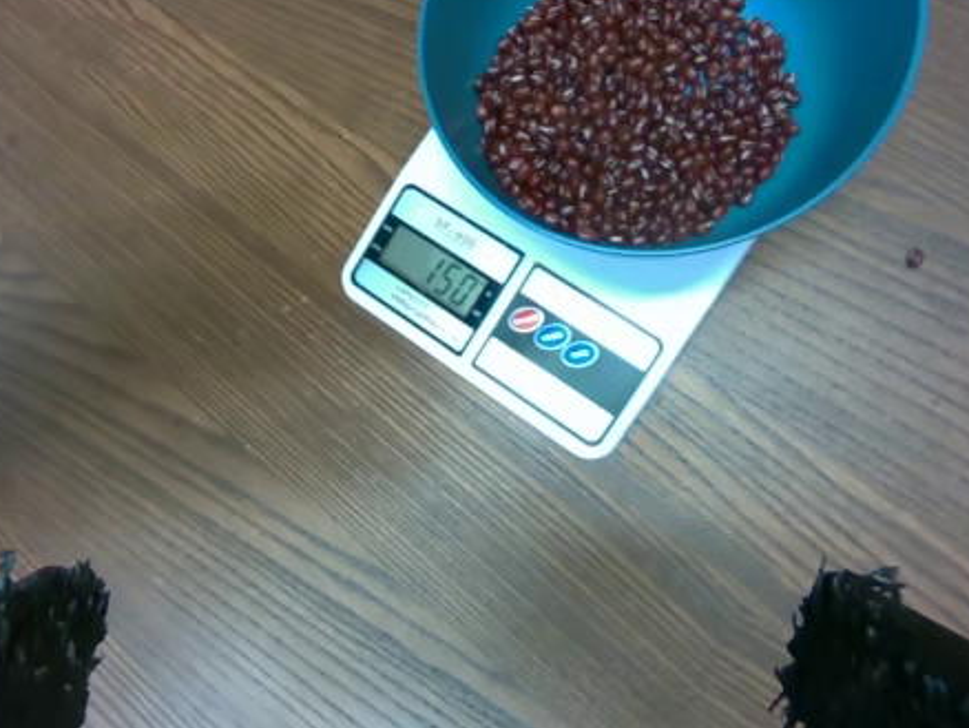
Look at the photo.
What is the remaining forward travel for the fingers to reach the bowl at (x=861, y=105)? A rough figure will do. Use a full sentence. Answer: The along-axis distance from the fingertips to the bowl at (x=861, y=105) works out to 0.19 m.
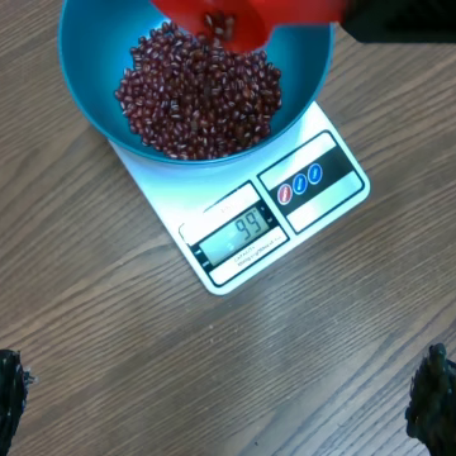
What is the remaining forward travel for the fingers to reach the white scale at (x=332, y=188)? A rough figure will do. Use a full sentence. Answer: The along-axis distance from the fingertips to the white scale at (x=332, y=188) works out to 0.23 m.
